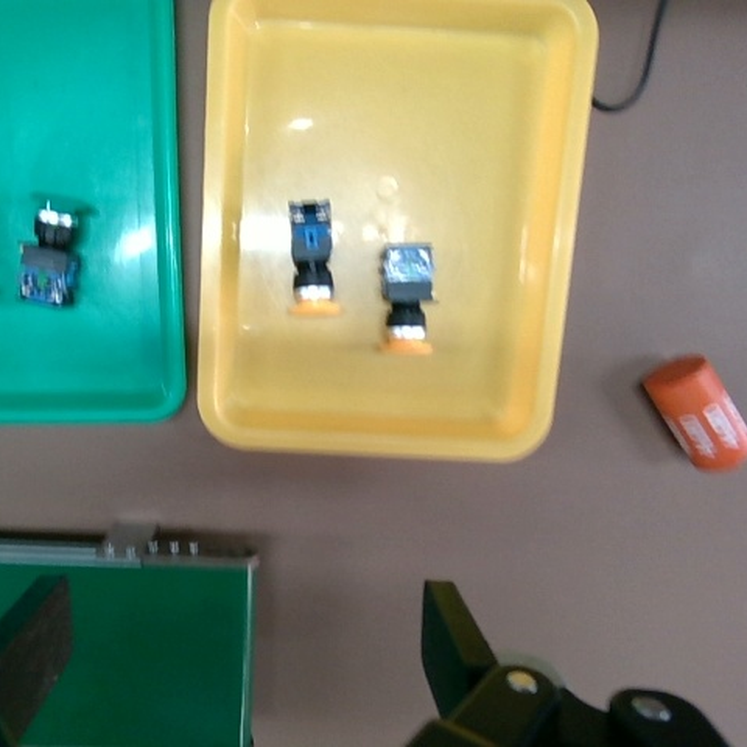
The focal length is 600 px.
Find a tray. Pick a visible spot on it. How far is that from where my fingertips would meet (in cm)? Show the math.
Where the fingertips would meet: pixel (252, 595), depth: about 16.4 cm
Tray: pixel (428, 115), depth: about 44.1 cm
Ahead = object depth - fingertip depth = 44.1 - 16.4 = 27.7 cm
Right of the fingertips: about 11.1 cm
Down from the fingertips: about -25.1 cm
Total distance = sqrt(ahead^2 + right^2 + down^2) = sqrt(27.7^2 + 11.1^2 + (-25.1)^2) = 39.0 cm
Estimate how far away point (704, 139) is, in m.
0.445
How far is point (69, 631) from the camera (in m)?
0.147
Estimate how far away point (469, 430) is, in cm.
46.9
